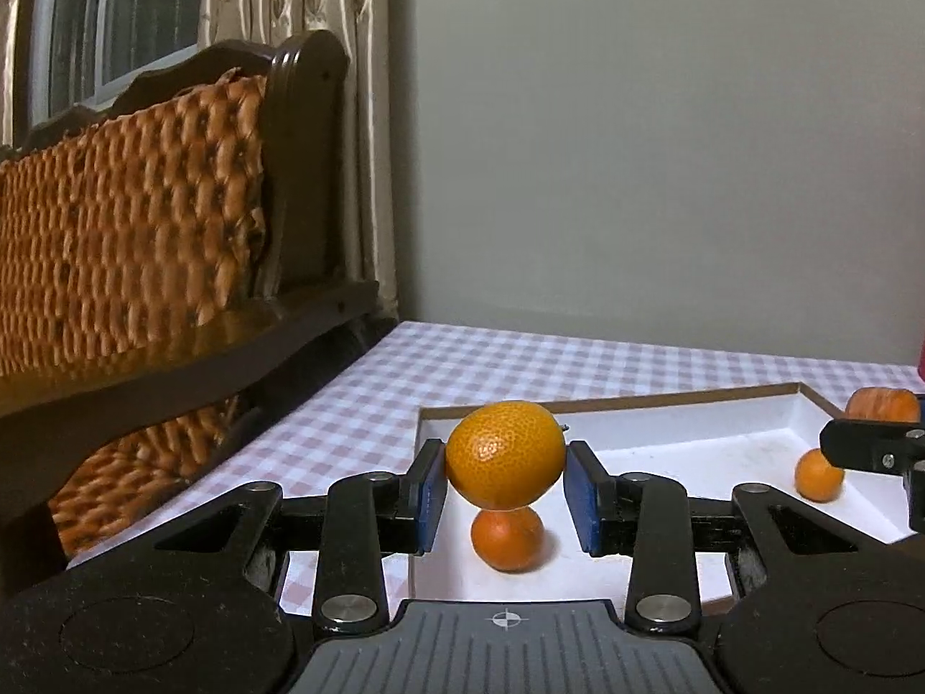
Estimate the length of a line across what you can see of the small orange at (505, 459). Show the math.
Real size ≈ 3.0 cm
Edges: (496, 403), (514, 509)
Size in pixels = √((514 − 496)² + (509 − 403)²) = 108 px
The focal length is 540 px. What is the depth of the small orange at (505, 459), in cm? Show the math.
Distance from the camera = focal length × real size / size in pixels = 540 × 3.0 / 108 = 15.0 cm
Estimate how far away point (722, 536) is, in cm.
9.0
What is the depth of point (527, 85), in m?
0.640
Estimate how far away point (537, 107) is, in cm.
64.4
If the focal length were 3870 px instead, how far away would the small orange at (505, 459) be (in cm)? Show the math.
Distance from the camera = focal length × real size / size in pixels = 3870 × 3.0 / 108 = 107.5 cm
